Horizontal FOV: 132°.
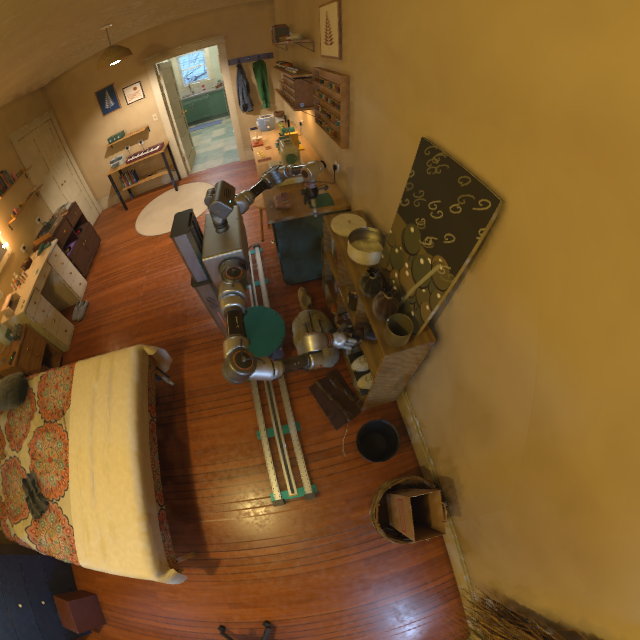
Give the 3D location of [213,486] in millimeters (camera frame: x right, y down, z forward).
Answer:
(-711, 1112, 1532)

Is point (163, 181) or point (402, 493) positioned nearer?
point (402, 493)

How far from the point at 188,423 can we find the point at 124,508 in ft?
2.833

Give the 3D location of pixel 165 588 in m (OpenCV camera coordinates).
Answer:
(-1.077, 1.873, 1.059)

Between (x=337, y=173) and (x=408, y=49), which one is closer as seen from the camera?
(x=408, y=49)

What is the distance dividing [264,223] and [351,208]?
1.409m

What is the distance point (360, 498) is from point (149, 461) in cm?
128.2

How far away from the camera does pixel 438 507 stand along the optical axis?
1.003 metres

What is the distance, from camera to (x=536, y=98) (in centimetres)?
32.7

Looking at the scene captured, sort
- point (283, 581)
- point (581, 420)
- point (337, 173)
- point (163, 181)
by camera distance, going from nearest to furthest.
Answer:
point (581, 420) < point (283, 581) < point (337, 173) < point (163, 181)

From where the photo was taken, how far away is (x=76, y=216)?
244.5cm

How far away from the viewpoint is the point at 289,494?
4.896 feet

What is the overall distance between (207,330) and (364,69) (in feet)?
7.045

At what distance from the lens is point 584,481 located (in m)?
0.387

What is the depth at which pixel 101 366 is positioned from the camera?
4.527 ft

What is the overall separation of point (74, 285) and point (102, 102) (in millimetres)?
2758

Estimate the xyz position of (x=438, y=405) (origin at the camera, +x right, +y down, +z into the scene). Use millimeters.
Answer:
(581, 419, 1235)

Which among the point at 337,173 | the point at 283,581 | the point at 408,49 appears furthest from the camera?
the point at 337,173

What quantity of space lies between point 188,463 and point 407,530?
146.3 centimetres

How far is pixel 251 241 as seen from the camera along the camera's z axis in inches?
109.23

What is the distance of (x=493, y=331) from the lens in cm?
75.2

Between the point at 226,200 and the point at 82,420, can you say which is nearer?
the point at 226,200

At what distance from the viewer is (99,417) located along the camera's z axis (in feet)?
3.936
